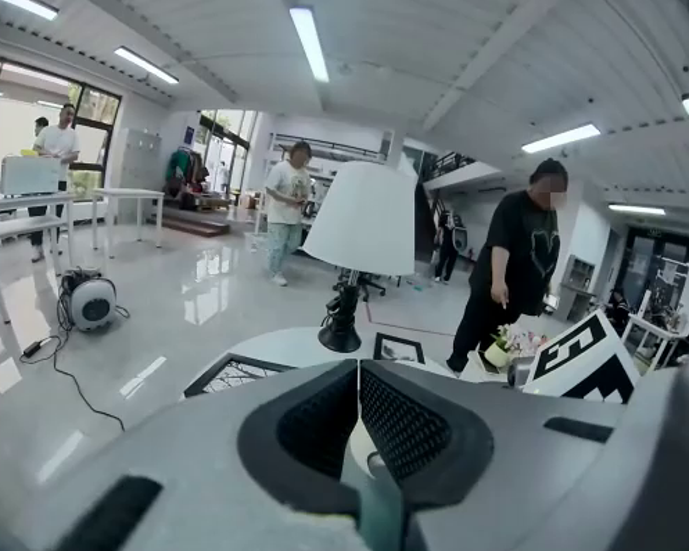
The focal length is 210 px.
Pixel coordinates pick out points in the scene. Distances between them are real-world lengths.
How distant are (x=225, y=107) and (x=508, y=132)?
5.205 meters

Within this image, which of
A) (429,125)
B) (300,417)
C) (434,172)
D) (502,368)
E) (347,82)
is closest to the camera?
(300,417)

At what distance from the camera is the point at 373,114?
310.8 cm

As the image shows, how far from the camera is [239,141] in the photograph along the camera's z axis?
160.20 inches

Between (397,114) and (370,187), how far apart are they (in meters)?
3.906

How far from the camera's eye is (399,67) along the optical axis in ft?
5.927

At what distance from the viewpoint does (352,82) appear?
2.334 metres

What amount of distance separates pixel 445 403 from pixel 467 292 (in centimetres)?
405.4

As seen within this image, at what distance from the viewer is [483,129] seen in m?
2.580

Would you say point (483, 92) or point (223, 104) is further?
point (223, 104)

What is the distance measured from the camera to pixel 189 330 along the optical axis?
1262 mm

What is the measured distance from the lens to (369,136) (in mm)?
3849

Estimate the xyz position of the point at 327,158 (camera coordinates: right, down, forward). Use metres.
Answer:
(-0.300, -1.991, 3.251)

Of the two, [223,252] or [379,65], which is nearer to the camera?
[379,65]

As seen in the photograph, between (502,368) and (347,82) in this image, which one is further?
(347,82)

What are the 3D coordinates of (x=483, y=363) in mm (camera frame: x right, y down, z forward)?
(640, 424, 836)

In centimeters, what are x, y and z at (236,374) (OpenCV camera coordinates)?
(-16.1, 14.9, 28.4)

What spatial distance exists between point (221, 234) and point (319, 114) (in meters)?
2.902

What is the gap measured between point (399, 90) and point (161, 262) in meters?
3.870

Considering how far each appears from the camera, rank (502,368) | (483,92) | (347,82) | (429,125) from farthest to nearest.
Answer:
(429,125)
(347,82)
(483,92)
(502,368)

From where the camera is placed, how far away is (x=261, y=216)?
3.384m

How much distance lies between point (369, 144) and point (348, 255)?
4569mm

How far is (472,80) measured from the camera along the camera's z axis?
149.1 centimetres
